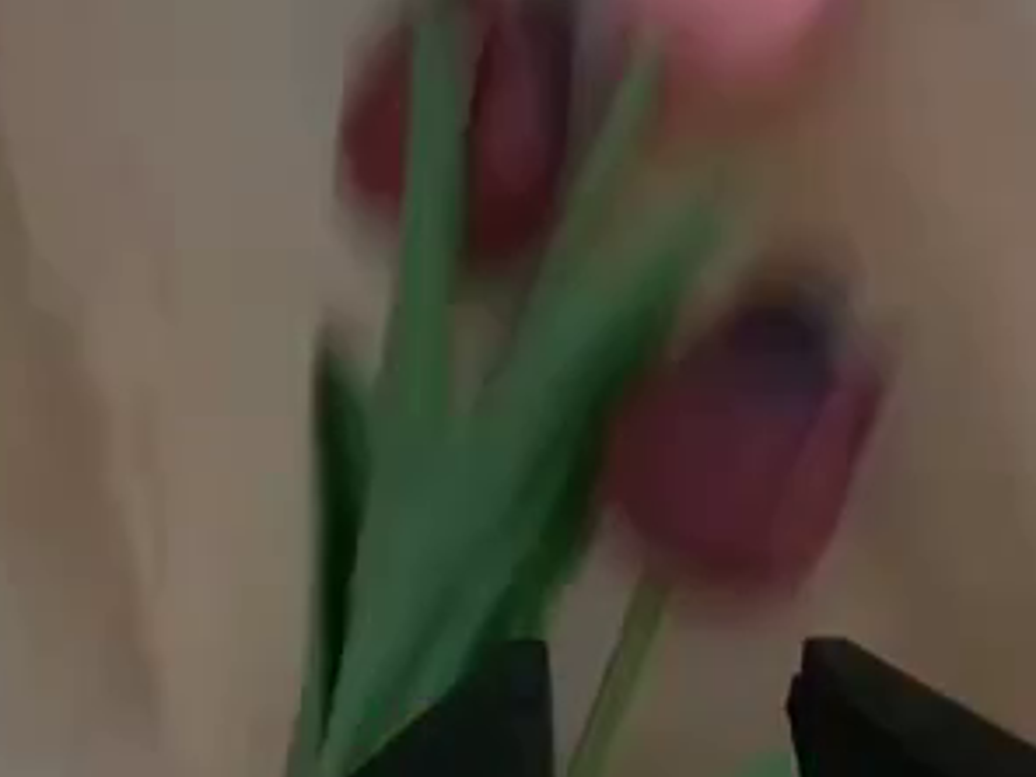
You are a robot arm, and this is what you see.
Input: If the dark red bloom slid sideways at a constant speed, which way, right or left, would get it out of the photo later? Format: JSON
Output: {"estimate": "left"}
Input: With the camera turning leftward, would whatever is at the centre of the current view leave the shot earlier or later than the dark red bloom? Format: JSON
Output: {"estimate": "later"}
